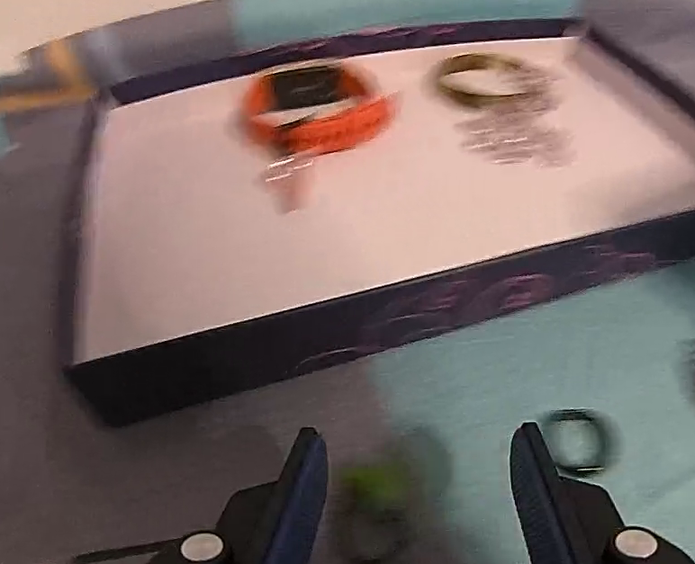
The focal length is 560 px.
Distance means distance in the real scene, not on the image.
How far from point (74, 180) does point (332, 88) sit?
0.460 feet

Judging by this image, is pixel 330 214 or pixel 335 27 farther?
pixel 335 27

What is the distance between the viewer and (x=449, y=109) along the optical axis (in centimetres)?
27.8

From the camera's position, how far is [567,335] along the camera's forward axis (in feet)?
0.579

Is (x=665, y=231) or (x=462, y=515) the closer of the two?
(x=462, y=515)

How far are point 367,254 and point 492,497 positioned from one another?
10.1 cm

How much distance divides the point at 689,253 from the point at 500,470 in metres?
0.127

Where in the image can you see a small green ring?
[377,495]

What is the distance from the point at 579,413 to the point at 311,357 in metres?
0.084

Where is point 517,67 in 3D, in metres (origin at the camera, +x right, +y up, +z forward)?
(0.099, 0.130, 0.305)

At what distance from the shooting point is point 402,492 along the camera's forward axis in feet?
0.469

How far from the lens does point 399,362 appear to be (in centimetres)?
17.4

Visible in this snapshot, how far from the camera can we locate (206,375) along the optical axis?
0.512ft

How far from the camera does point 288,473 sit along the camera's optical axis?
101 millimetres

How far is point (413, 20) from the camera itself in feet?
1.134

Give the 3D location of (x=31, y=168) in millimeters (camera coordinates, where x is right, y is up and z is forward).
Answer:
(-175, 62, 265)

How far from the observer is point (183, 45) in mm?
315

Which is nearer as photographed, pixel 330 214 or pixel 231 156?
pixel 330 214
